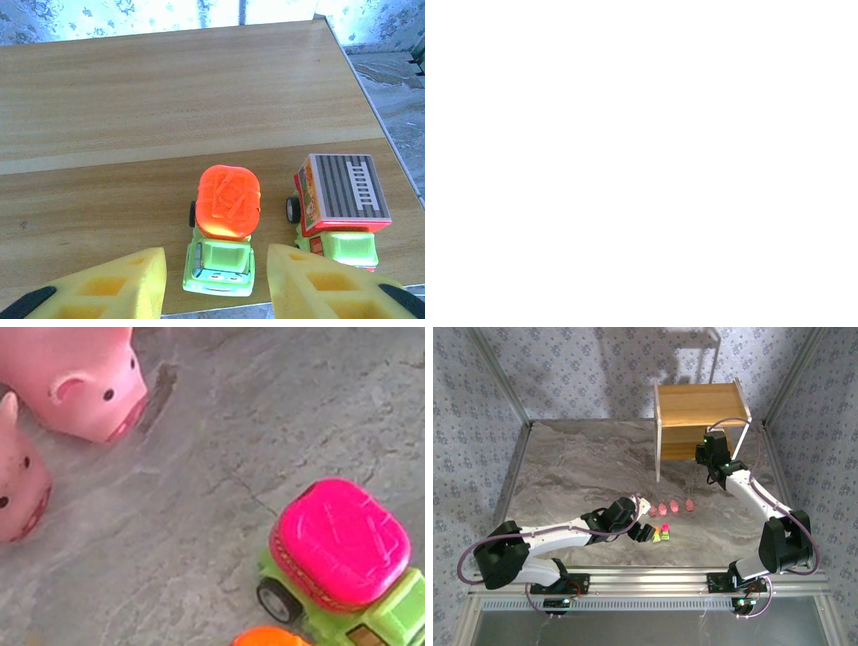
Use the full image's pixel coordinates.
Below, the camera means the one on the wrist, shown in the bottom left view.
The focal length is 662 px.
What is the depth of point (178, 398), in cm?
19.1
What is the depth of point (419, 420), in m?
0.204
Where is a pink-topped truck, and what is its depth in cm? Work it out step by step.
Pixel: (350, 566)
Edge pixels: (278, 518), (420, 642)
Span in the image = √((420 − 278)² + (642 − 518)²) = 189 px
Physical span ≈ 4.5 cm
Distance = focal length × physical span ÷ span in the image = 662 × 4.5 ÷ 189 = 15.8 cm
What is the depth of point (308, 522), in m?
0.152
